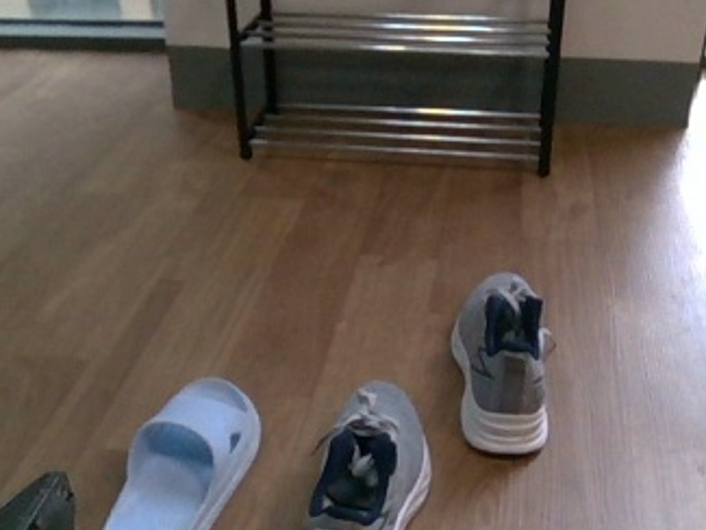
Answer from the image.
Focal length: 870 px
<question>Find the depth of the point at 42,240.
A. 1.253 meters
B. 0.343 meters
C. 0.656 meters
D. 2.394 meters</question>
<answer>A</answer>
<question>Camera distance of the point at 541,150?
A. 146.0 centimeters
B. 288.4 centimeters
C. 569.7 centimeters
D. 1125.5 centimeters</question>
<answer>A</answer>
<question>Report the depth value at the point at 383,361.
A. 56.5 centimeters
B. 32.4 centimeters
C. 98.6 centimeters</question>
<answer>C</answer>
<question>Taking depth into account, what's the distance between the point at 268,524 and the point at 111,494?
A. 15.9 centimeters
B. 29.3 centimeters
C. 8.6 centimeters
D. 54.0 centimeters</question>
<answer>A</answer>
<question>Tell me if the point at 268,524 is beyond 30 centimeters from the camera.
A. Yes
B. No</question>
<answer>A</answer>
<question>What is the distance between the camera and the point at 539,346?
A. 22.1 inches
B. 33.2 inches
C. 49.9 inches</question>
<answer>B</answer>
